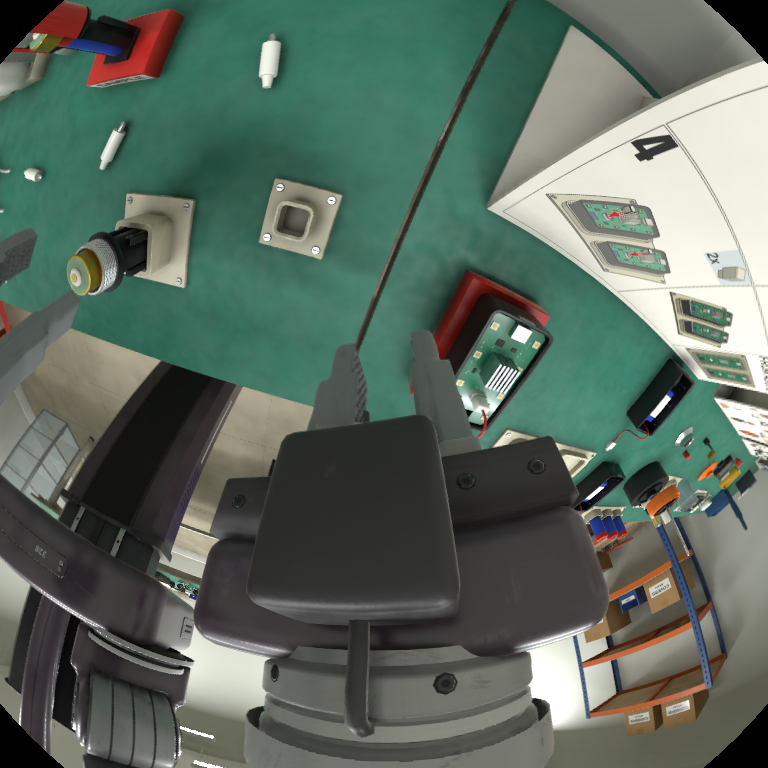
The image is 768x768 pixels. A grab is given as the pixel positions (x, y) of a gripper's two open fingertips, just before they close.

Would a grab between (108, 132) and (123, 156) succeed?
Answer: Yes

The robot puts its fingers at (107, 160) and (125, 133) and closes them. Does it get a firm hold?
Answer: No

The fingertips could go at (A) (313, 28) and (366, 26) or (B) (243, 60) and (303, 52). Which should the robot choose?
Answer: B

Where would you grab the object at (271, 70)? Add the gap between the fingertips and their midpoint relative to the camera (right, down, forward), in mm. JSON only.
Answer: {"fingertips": [[248, 65], [296, 59]], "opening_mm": 35, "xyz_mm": [-75, -214, 107]}

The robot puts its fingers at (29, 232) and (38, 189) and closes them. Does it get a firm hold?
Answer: No

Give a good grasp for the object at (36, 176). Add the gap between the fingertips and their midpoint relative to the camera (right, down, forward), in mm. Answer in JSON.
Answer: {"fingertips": [[34, 187], [39, 158]], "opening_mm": 33, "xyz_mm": [-365, -222, 97]}

